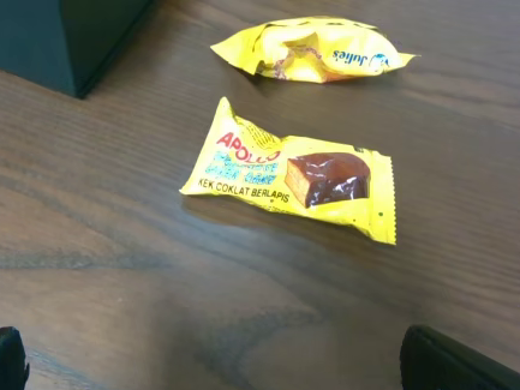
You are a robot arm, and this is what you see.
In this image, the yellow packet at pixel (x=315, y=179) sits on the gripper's right.
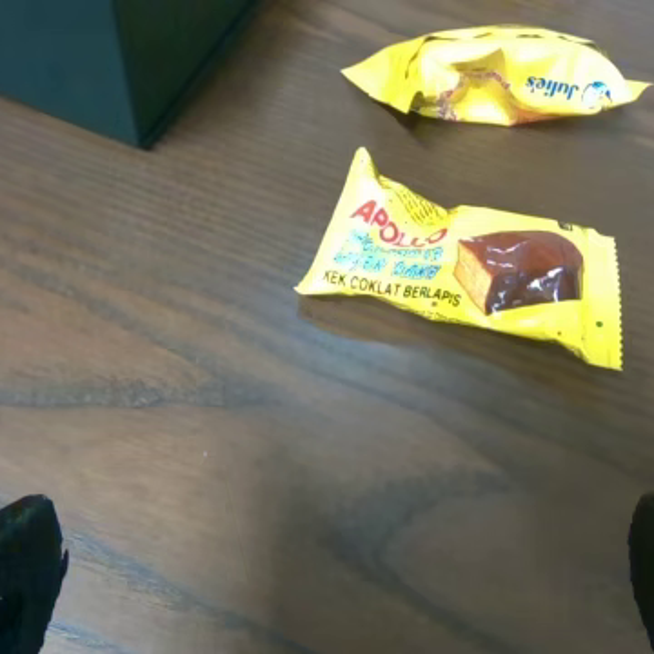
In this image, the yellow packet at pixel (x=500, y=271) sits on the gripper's right.
